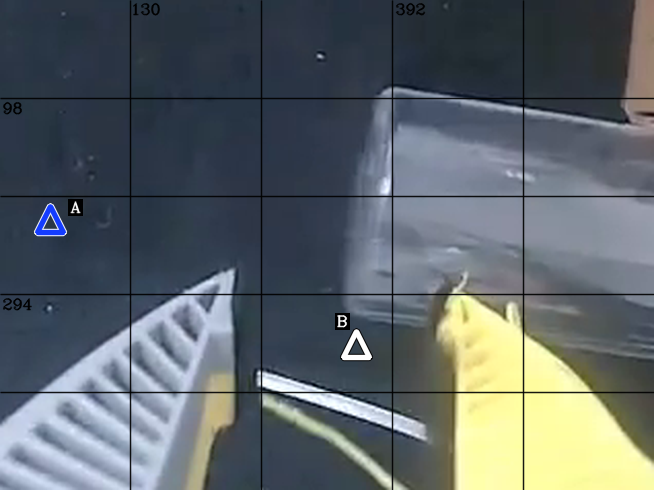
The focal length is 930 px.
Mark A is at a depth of 0.19 metres.
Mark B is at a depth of 0.19 metres.
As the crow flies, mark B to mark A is 0.07 metres.
